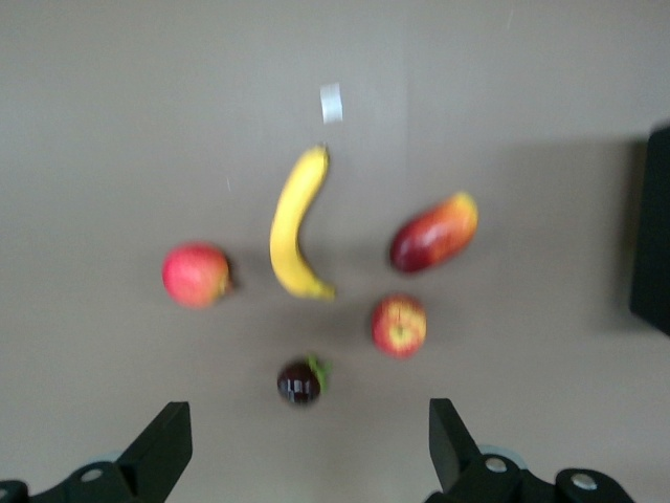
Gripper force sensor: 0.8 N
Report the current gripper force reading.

The gripper force sensor reads 0.8 N.

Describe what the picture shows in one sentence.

Several pieces of fruit or fruit-like items, including a yellow banana and some red and yellow ones, lie spread out on a plain grey surface with black gripper jaws at the bottom edge.

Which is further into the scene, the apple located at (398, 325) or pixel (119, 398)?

Pixel (119, 398)

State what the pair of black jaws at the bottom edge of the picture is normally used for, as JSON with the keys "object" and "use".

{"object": "gripper jaws", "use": "grasping and holding objects"}

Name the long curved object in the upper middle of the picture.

A yellow banana

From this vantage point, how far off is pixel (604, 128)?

49cm

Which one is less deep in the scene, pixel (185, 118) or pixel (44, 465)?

Pixel (185, 118)

